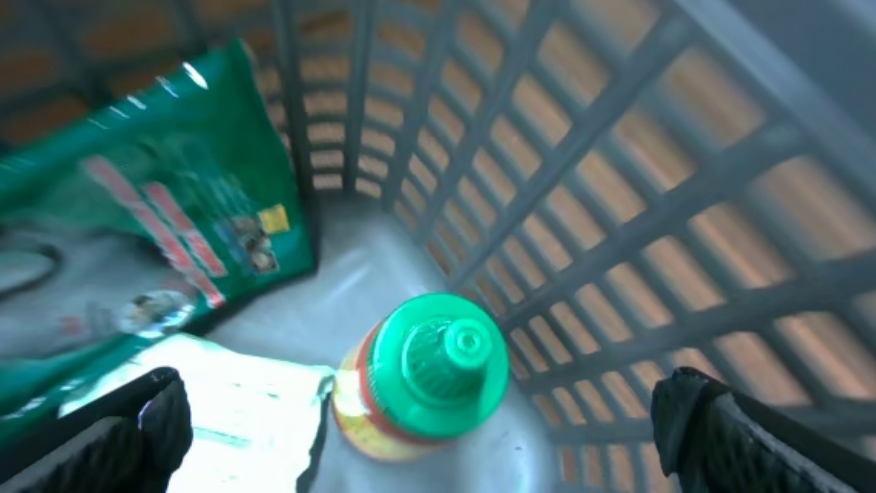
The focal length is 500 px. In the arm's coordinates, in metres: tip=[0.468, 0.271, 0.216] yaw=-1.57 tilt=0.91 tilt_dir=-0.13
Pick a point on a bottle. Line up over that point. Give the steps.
Bottle: pixel (422, 377)
Going straight down, the gripper lands at: (399, 410)
Error right in the image ≈ 0.005 m
Error up in the image ≈ 0.007 m
Image right, in the arm's axes = (cos(yaw), sin(yaw)) = (cos(-1.57), sin(-1.57)) = (0.001, -1.000)
Image up, in the arm's axes = (-sin(yaw), cos(yaw)) = (1.000, 0.001)
Move = error right × image right + error up × image up = 0.005 × (0.001, -1.000) + 0.007 × (1.000, 0.001) = (0.007, -0.005) m
Target = tip + move = (0.468, 0.271) + (0.007, -0.005) = (0.475, 0.266) m
Length of the move = √(0.007² + (-0.005)²) = 0.009 m
Lined up to begin with (within 0.02 m)? 0.009 < 0.02, so yes
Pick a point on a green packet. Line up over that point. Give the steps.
Green packet: pixel (129, 224)
Going straight down, the gripper lands at: (399, 410)
Error right in the image ≈ -0.105 m
Error up in the image ≈ 0.071 m
Image right, in the arm's axes = (cos(yaw), sin(yaw)) = (cos(-1.57), sin(-1.57)) = (0.001, -1.000)
Image up, in the arm's axes = (-sin(yaw), cos(yaw)) = (1.000, 0.001)
Move = error right × image right + error up × image up = -0.105 × (0.001, -1.000) + 0.071 × (1.000, 0.001) = (0.071, 0.105) m
Target = tip + move = (0.468, 0.271) + (0.071, 0.105) = (0.539, 0.376) m
Length of the move = √(0.071² + 0.105²) = 0.127 m
Lined up to begin with (within 0.02 m)? 0.127 ≥ 0.02, so no
